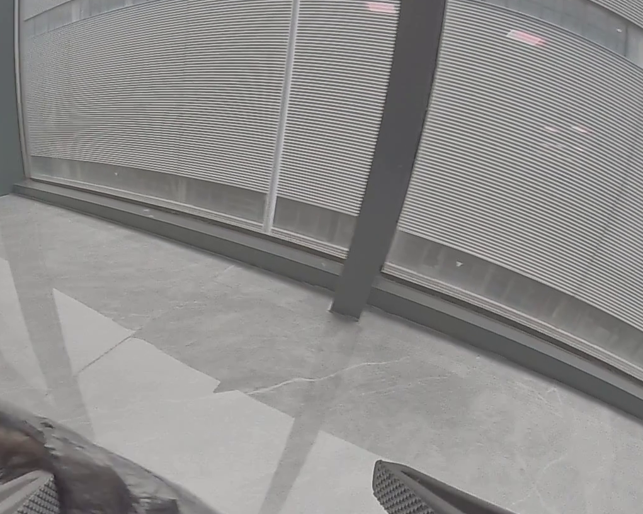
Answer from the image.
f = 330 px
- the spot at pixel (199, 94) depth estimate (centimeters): 73
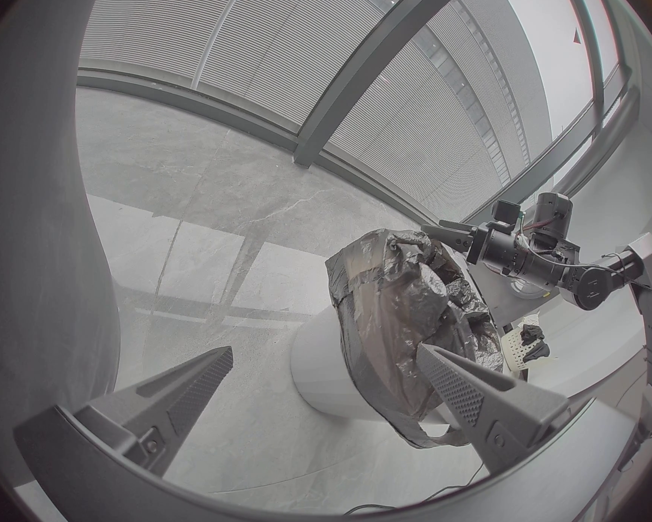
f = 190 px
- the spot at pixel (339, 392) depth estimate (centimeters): 20
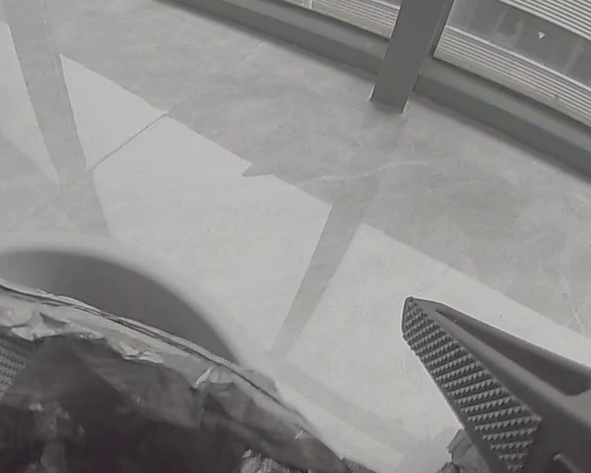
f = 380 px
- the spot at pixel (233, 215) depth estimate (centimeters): 48
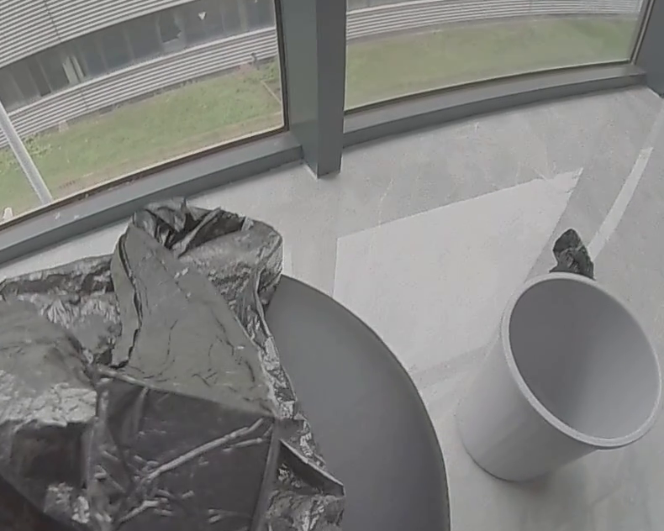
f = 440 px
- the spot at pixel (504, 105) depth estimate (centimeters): 125
